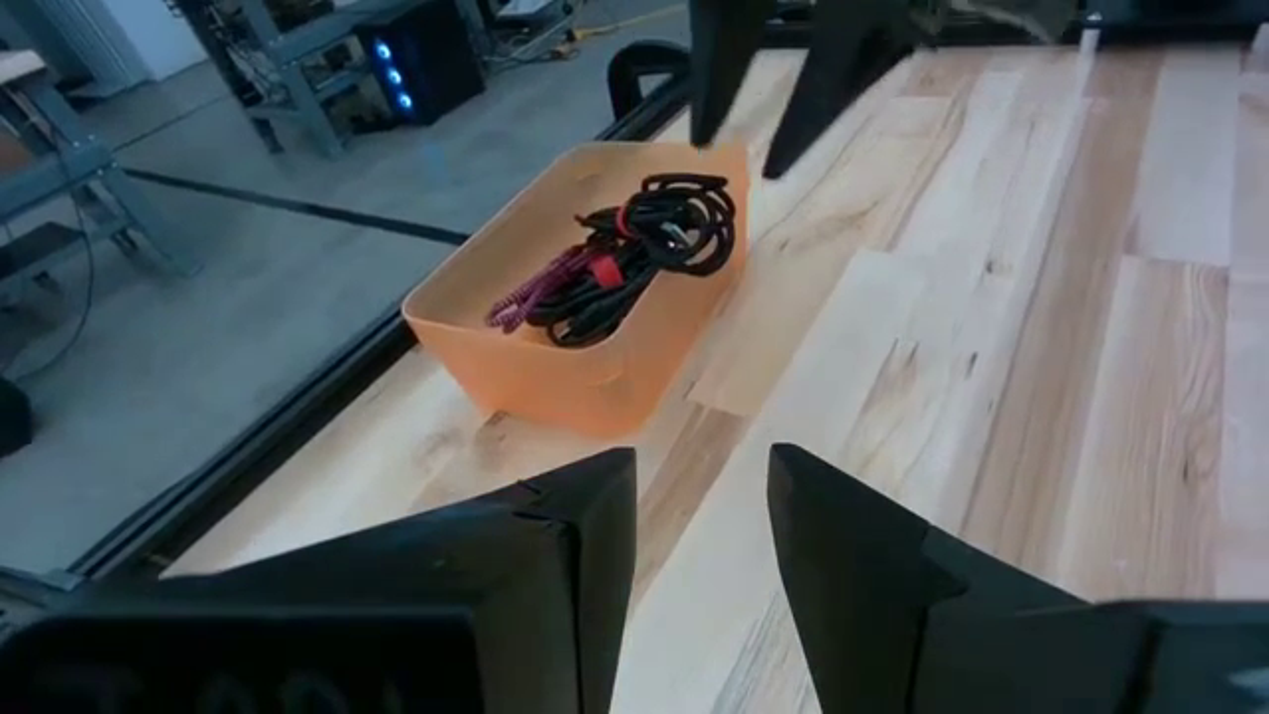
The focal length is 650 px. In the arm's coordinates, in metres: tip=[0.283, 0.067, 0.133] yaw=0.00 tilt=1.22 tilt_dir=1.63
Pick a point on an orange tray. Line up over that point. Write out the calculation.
Orange tray: pixel (587, 389)
Going straight down, the gripper lands: below the picture
Error right in the picture ≈ -0.055 m
Error up in the picture ≈ 0.148 m
Picture right, in the arm's axes = (cos(yaw), sin(yaw)) = (cos(0.00), sin(0.00)) = (1.000, 0.000)
Picture up, in the arm's axes = (-sin(yaw), cos(yaw)) = (0.000, 1.000)
Move = error right · picture right + error up · picture up = -0.055 · (1.000, 0.000) + 0.148 · (0.000, 1.000) = (-0.055, 0.148) m
Goal = tip + move = (0.283, 0.067) + (-0.055, 0.148) = (0.228, 0.215) m
Length of the move = √((-0.055)² + 0.148²) = 0.158 m
Already lined up (within 0.02 m)? 0.158 ≥ 0.02, so no
